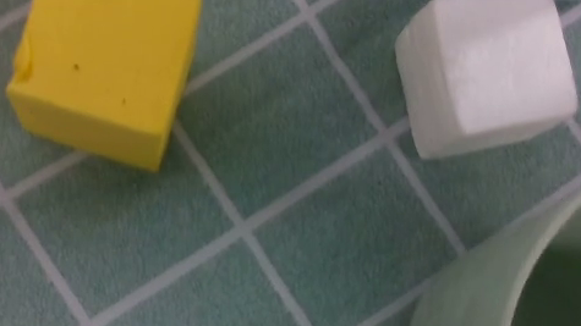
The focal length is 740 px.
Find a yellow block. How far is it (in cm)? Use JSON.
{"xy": [105, 50], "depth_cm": 17.7}
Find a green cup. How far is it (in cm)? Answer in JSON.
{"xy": [503, 325], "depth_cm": 12.8}
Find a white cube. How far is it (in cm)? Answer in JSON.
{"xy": [481, 56], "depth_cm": 19.0}
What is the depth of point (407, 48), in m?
0.202
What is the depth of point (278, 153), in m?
0.216
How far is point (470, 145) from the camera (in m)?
0.204
